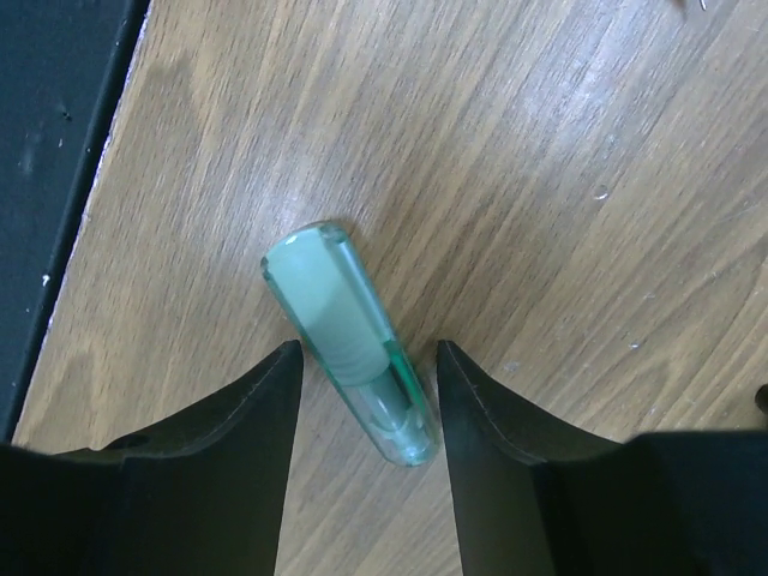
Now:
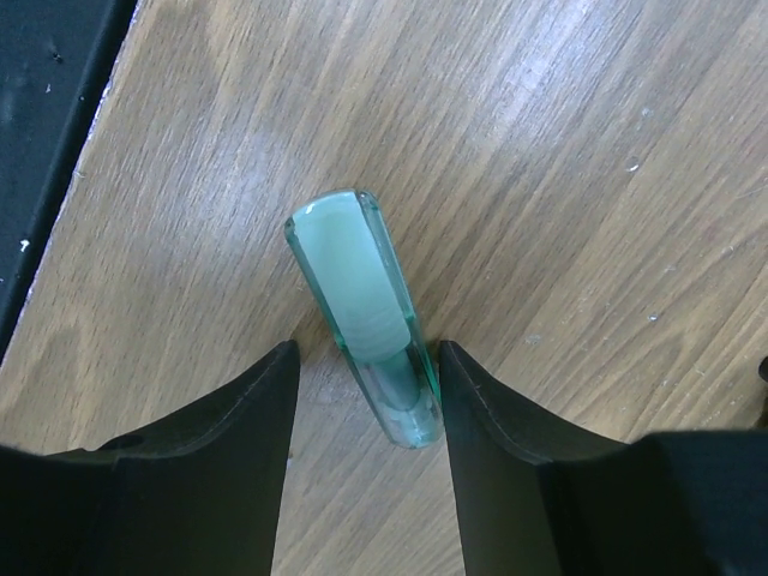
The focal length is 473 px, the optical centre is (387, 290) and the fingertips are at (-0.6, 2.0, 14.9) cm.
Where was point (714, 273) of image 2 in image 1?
[697, 299]
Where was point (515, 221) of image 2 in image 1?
[485, 251]
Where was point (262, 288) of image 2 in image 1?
[250, 317]
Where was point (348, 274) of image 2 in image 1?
[322, 305]
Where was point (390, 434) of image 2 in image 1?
[383, 453]
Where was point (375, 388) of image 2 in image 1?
[363, 408]
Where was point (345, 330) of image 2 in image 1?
[325, 357]
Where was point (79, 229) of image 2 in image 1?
[89, 265]
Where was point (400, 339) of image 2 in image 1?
[378, 364]
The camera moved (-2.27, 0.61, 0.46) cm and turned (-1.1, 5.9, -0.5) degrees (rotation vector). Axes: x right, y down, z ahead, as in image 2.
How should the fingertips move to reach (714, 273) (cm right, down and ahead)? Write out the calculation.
Same point in image 1: (697, 299)
Lens distortion: small
With the camera's turn undone = (697, 299) rotated by (1.1, -5.9, 0.5) degrees = (631, 292)
Parallax in x = 631 − 714 = -83 px
Pixels from centre = 631 − 387 = 244 px
Depth = (focal length × move right − pixels from centre × move ahead) / parallax = (473 × (-2.27) − 244 × 0.46) / (-83) = (-1073.71 − 112.24) / (-83) = -1185.95 / (-83) = 14.3 cm
Right of the camera ≈ 10.1 cm
Down from the camera ≈ -0.5 cm
Offset = (right, down, depth) − fingertips = (10.1, -0.5, 14.3) − (-0.6, 2.0, 14.9) = (10.7, -2.5, -0.6) cm
Between the fingers? no
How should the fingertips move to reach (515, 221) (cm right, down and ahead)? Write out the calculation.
Same point in image 1: (485, 251)
Lens distortion: small
With the camera's turn undone = (485, 251) rotated by (1.1, -5.9, 0.5) degrees = (436, 243)
Parallax in x = 436 − 515 = -79 px
Pixels from centre = 436 − 387 = 49 px
Depth = (focal length × move right − pixels from centre × move ahead) / parallax = (473 × (-2.27) − 49 × 0.46) / (-79) = (-1073.71 − 22.54) / (-79) = -1096.25 / (-79) = 13.9 cm
Right of the camera = (x − centre x) × depth / focal length = (515 − 387) × 13.9 / 473 = 3.8 cm
Down from the camera = (y − centre y) × depth / focal length = (221 − 290) × 13.9 / 473 = -2.0 cm
Offset = (right, down, depth) − fingertips = (3.8, -2.0, 13.9) − (-0.6, 2.0, 14.9) = (4.4, -4.0, -1.0) cm
Between the fingers? no
